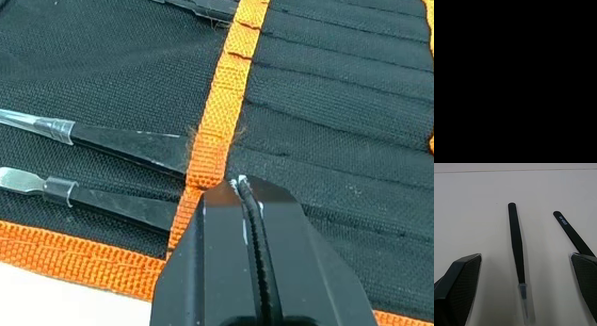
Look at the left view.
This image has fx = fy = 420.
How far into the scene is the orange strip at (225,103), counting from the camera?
Estimated at 0.12 meters.

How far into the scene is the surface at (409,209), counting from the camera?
Estimated at 0.11 meters.

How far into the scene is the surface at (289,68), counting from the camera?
Estimated at 0.13 meters.

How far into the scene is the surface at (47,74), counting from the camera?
Estimated at 0.12 meters.

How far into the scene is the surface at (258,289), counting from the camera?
Estimated at 0.06 meters.

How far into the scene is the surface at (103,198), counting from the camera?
Estimated at 0.10 meters.

